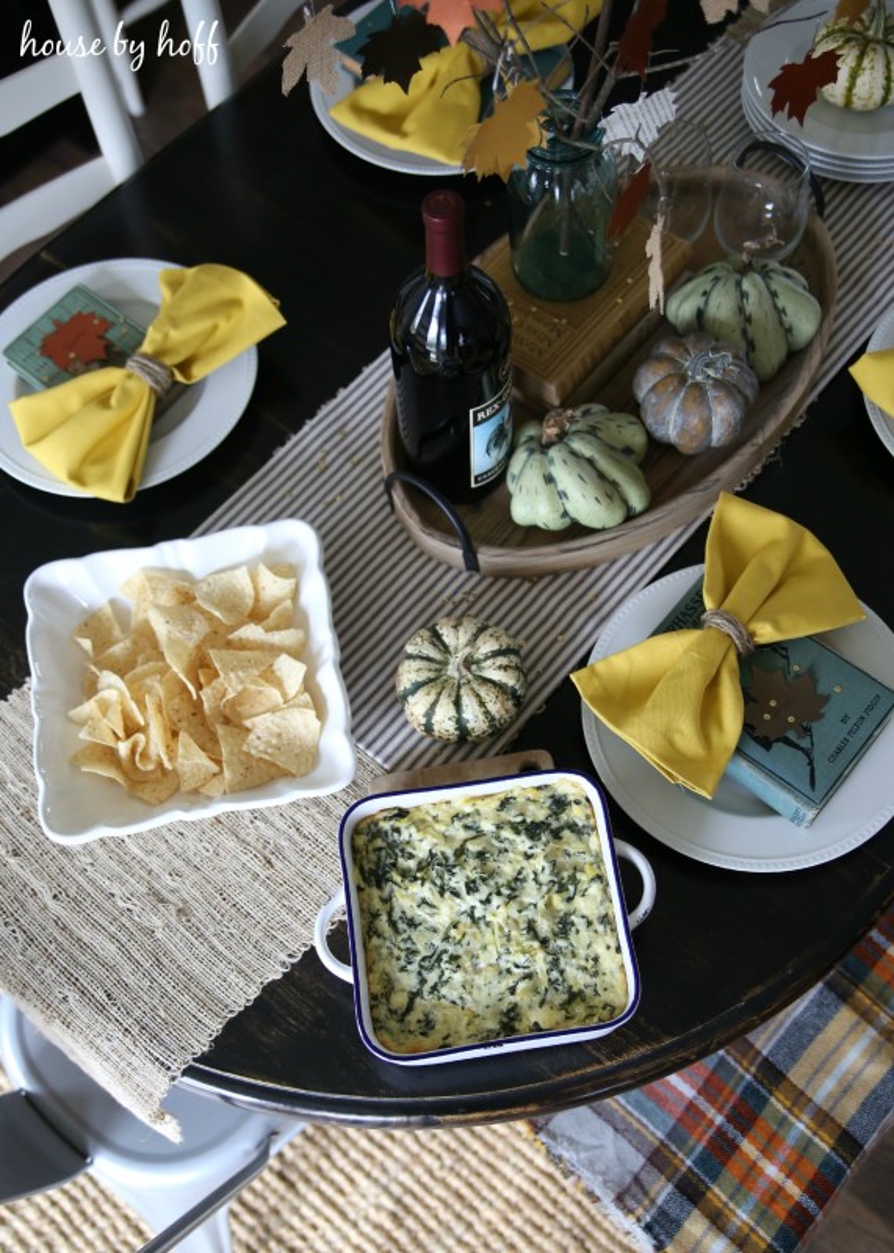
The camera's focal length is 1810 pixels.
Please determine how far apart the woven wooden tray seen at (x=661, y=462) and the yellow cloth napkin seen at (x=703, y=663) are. 26 centimetres
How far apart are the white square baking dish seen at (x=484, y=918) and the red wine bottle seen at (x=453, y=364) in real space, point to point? 45 centimetres
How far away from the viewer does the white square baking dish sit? 145 centimetres
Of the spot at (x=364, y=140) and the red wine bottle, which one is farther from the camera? the spot at (x=364, y=140)
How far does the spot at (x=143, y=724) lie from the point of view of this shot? 148 centimetres
